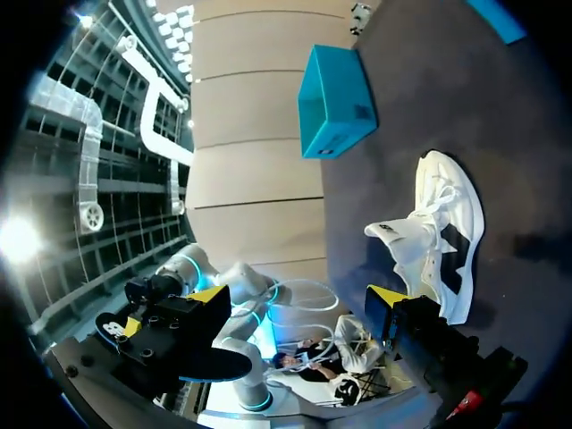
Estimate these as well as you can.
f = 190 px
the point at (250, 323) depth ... 574 mm
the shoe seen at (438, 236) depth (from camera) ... 185 mm
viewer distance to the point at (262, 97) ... 1620 mm
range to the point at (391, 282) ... 427 mm
